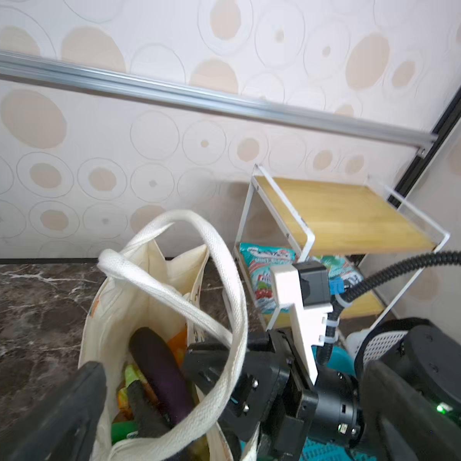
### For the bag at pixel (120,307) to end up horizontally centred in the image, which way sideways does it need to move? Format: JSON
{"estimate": "right"}

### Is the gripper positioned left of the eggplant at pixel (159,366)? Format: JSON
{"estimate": false}

